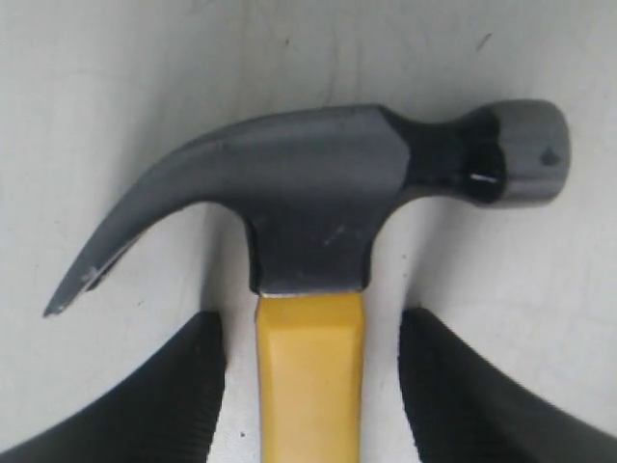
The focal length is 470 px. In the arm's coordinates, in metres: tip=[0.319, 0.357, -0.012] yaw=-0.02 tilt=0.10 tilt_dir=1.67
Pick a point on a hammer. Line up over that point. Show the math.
Hammer: at (313, 180)
Where the gripper would land: (313, 347)
Gap right in the picture ≈ -0.002 m
Gap up in the picture ≈ 0.046 m
Picture right, in the arm's axes = (cos(yaw), sin(yaw)) = (cos(-0.02), sin(-0.02)) = (1.000, -0.020)
Picture up, in the arm's axes = (-sin(yaw), cos(yaw)) = (0.020, 1.000)
Move = gap right · picture right + gap up · picture up = -0.002 · (1.000, -0.020) + 0.046 · (0.020, 1.000) = (-0.001, 0.046) m
New position = tip + move = (0.319, 0.357) + (-0.001, 0.046) = (0.318, 0.403) m
Length of the move = √((-0.001)² + 0.046²) = 0.046 m
Lined up before moving (within 0.02 m)? 0.046 ≥ 0.02, so no
